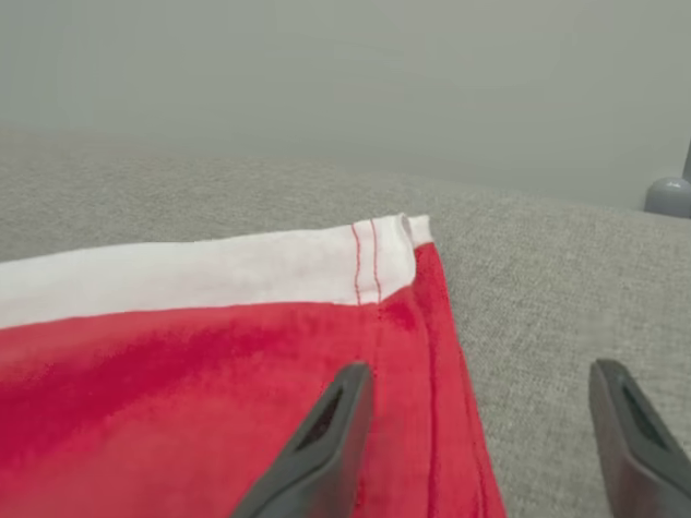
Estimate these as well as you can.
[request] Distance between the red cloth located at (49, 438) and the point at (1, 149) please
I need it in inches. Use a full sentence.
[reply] The red cloth located at (49, 438) and the point at (1, 149) sit about 9.6 inches from each other.
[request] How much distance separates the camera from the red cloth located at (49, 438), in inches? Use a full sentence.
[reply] The red cloth located at (49, 438) has a depth from the camera of 5.2 inches.
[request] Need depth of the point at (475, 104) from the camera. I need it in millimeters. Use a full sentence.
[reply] In this image, the depth of the point at (475, 104) is roughly 484 millimeters.
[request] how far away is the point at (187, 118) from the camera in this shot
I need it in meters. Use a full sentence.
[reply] The depth of the point at (187, 118) is 0.699 meters.
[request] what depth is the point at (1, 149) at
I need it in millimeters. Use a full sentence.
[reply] The point at (1, 149) lies at roughly 329 millimeters from the camera.
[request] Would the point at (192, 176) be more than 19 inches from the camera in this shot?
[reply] No
